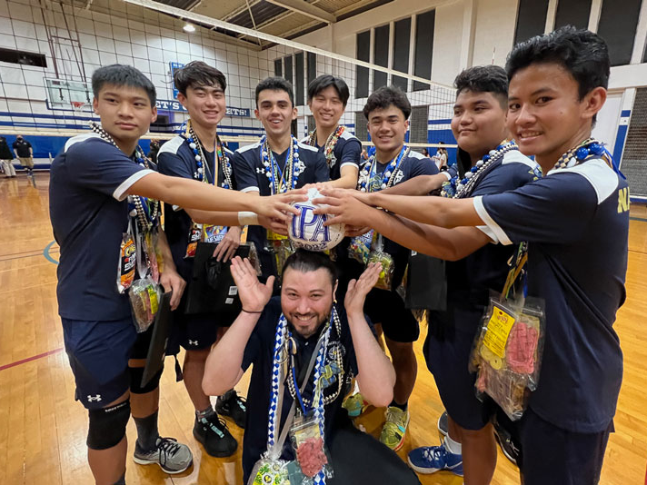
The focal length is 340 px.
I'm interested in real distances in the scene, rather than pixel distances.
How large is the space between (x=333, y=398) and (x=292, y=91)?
2012 millimetres

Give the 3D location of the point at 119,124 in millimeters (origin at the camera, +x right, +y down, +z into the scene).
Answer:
(-935, -542, 1594)

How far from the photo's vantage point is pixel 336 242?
1.47 m

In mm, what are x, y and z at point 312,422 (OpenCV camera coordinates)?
(-45, 771, 1442)

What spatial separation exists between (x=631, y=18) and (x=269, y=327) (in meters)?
13.4

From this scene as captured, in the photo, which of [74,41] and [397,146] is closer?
[397,146]

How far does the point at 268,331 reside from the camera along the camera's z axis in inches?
61.2

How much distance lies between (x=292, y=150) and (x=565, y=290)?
1809 mm

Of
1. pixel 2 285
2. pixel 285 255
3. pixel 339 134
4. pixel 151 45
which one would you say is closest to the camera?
pixel 285 255

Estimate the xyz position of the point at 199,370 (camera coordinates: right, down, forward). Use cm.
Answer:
(-80, 83, 222)

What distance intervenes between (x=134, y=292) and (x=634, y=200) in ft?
45.6

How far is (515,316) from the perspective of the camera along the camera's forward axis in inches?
43.9

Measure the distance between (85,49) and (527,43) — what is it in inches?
714

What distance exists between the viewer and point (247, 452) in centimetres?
157

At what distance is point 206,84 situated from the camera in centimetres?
206

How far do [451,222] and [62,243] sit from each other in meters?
1.67

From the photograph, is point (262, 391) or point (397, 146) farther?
point (397, 146)

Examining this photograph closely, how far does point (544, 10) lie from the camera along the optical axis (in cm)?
1024

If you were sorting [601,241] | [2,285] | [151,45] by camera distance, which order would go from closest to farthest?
[601,241], [2,285], [151,45]

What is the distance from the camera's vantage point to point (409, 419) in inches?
95.6

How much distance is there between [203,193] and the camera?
1.45 metres

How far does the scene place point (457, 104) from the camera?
1.56 meters

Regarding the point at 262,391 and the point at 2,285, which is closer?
the point at 262,391
